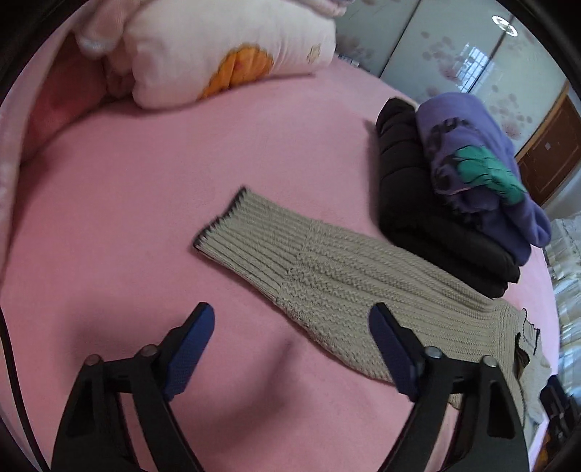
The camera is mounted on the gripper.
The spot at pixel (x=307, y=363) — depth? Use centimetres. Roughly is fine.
15 centimeters.
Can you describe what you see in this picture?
A grey ribbed sleeve with a dark edge is stretched out on a pink sheet in front of my gripper, with black and purple cloth bundles beside it and a pale pillow behind.
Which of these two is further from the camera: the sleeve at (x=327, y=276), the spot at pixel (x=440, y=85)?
The spot at pixel (x=440, y=85).
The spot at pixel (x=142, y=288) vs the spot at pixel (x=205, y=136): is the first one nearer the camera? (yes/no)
Yes.
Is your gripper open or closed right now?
My gripper is open.
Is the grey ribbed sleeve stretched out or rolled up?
Stretched out flat
